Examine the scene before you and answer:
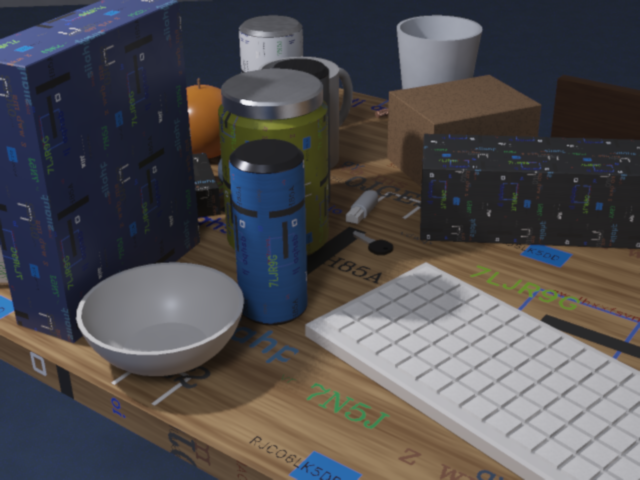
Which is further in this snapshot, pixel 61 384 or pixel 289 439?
pixel 61 384

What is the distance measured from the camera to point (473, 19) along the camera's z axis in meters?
3.881

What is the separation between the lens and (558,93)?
2375 millimetres

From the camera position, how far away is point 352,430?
1.977ft

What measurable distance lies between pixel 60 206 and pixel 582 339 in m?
0.387

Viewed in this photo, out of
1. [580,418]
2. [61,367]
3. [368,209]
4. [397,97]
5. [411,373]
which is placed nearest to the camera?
[580,418]

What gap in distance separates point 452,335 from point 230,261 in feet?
0.707

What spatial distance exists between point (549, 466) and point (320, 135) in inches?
12.69

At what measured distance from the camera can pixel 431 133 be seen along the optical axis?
863 mm

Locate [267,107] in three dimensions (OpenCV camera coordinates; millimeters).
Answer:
(-40, -102, 715)

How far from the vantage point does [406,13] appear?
3970 mm

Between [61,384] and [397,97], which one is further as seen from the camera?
[397,97]

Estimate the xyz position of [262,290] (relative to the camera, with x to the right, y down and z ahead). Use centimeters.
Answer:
(-4.2, 3.7, 68.7)

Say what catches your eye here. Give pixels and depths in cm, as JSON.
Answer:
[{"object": "box", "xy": [92, 155], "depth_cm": 66.0}, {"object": "can", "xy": [270, 229], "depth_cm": 66.1}]

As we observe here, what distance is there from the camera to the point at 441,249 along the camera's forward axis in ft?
2.633

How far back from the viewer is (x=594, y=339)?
686 mm

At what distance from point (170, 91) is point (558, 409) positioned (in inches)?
14.76

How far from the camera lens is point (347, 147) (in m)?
0.992
